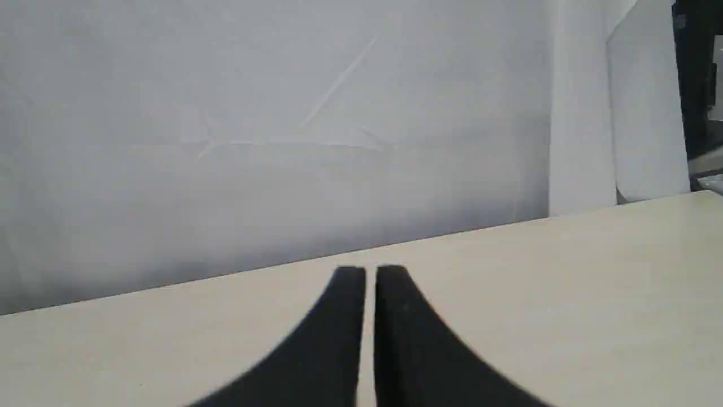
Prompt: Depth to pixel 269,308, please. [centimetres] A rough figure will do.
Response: around 59 cm

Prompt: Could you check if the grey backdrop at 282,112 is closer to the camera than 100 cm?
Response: yep

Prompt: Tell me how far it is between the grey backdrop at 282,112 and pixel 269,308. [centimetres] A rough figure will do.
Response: around 26 cm

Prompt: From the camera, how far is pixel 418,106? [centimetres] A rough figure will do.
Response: around 68 cm

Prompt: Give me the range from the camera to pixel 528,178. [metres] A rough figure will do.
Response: around 0.72 m

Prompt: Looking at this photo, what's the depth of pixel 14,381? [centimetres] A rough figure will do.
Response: around 53 cm

